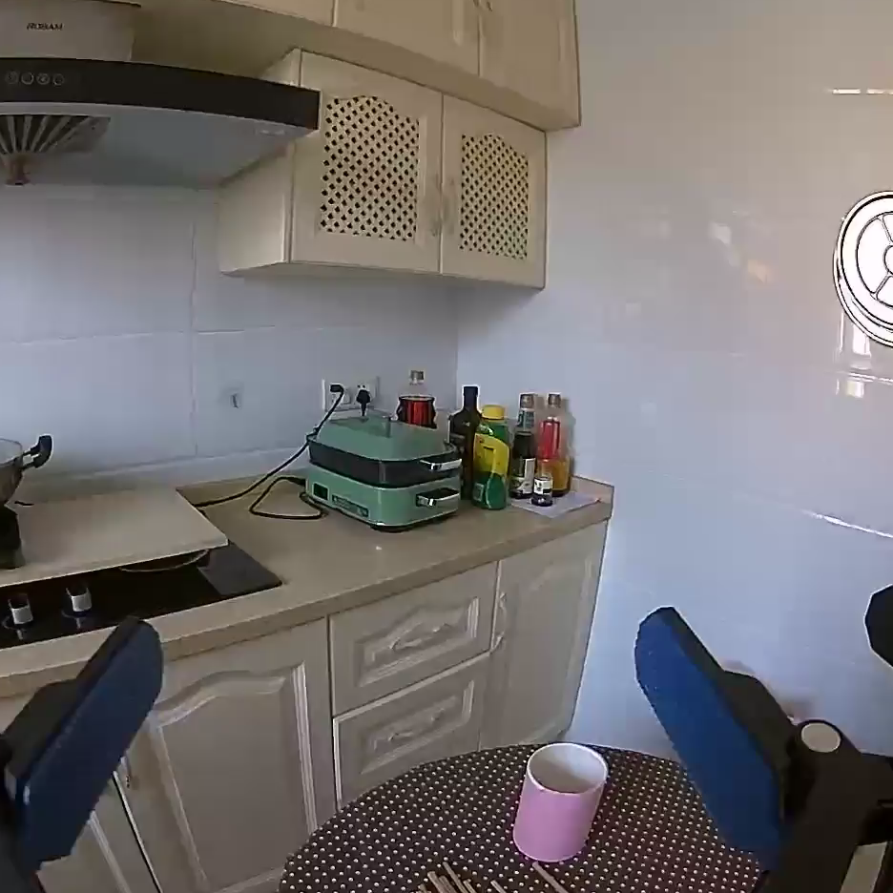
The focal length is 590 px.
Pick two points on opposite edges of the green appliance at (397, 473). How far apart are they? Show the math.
Physical size ≈ 33.2 cm
Opposite edges: (309, 466), (459, 478)
Apparent size = √((459 - 309)² + (478 - 466)²) = 150 px
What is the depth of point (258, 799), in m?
0.90
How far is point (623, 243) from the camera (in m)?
1.28
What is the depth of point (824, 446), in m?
0.96
